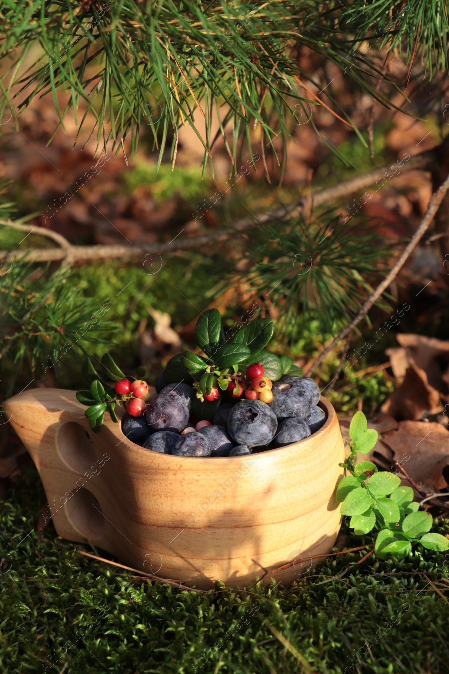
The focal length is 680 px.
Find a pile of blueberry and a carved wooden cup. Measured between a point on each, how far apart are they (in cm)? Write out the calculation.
Pile of blueberry: pixel (230, 419), depth ~ 24.5 cm
Carved wooden cup: pixel (183, 496), depth ~ 23.4 cm
Difference across the image ~ 3.0 cm
Depth difference = 24.5 - 23.4 = 1.1 cm
Total distance = sqrt(difference across the image**2 + depth difference**2) = sqrt(3.0**2 + 1.1**2) = 3.2 cm
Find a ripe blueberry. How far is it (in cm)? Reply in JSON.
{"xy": [252, 423], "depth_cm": 23.9}
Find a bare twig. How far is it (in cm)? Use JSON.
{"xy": [143, 573], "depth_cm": 25.4}
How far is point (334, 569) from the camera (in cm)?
25.7
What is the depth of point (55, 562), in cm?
27.1
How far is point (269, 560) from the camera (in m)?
0.245
